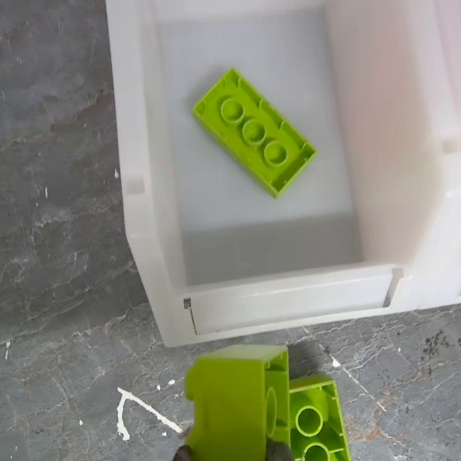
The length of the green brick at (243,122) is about 6.4 centimeters.
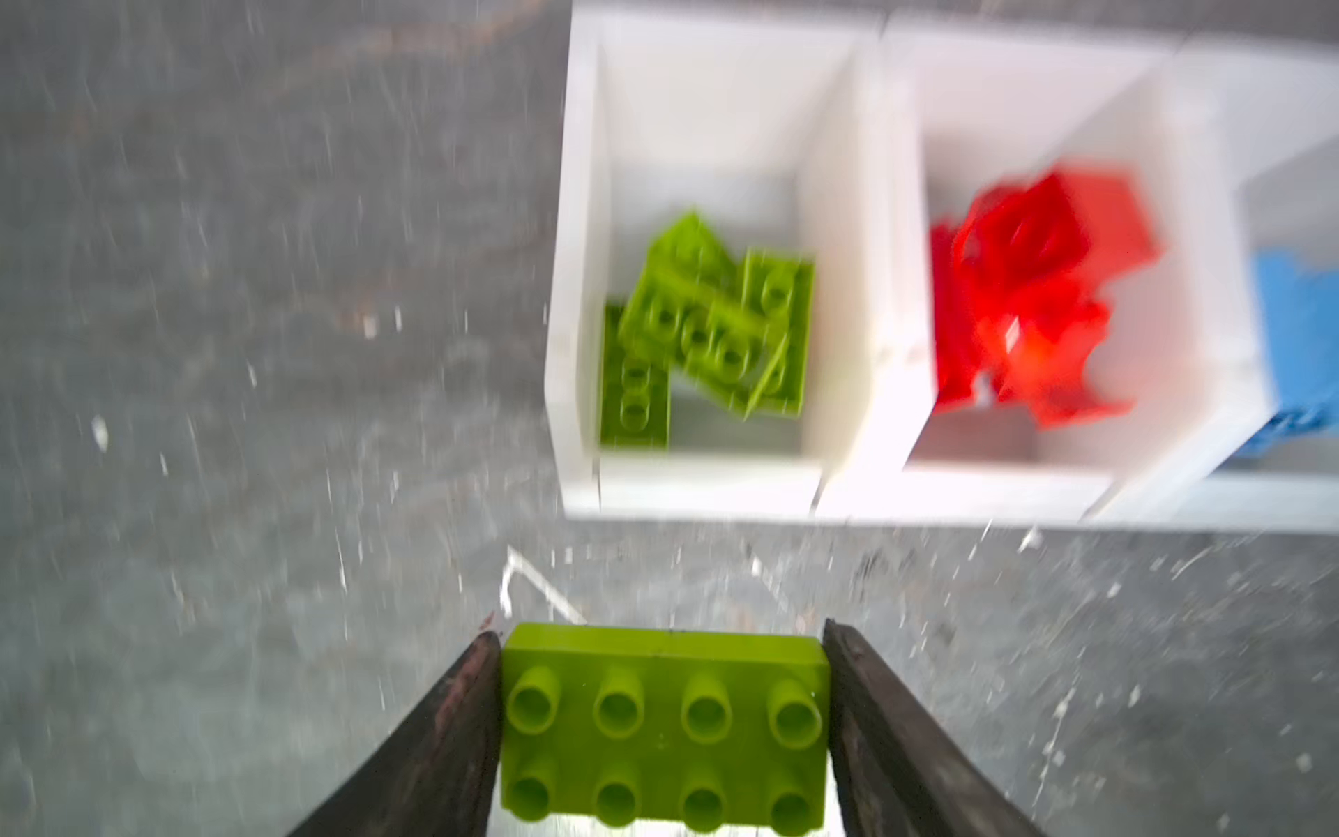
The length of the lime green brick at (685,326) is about 6.4 centimeters.
